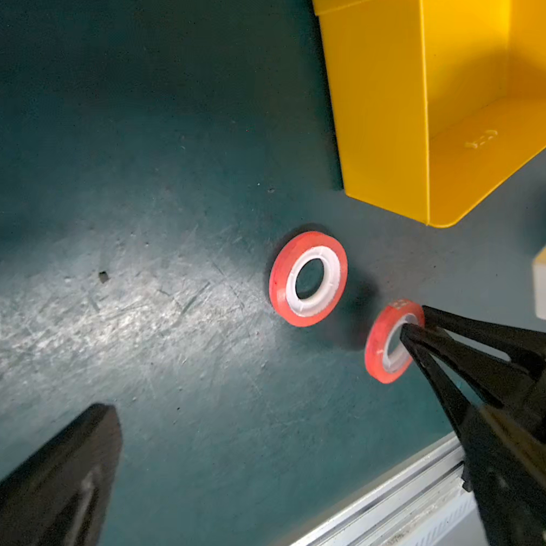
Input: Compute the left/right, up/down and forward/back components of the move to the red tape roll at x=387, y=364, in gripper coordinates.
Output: Right: 6.1 cm, down: 9.5 cm, forward: 10.9 cm
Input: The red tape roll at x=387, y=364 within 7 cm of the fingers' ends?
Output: No
